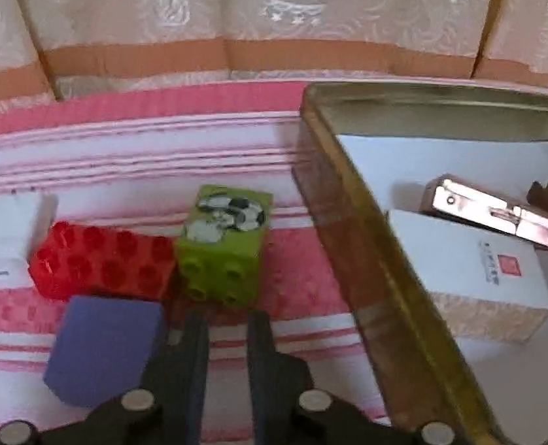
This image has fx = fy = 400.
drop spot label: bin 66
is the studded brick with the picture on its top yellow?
no, it's green
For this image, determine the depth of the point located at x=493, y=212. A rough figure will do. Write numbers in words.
sixteen centimetres
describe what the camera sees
A dark gripper is over a pink and white striped cloth with red, green and blue-purple blocks on it, beside a gold-rimmed tray holding a small white box and a shiny metal item.
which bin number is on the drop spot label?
bin 66
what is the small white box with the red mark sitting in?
the gold-rimmed tray
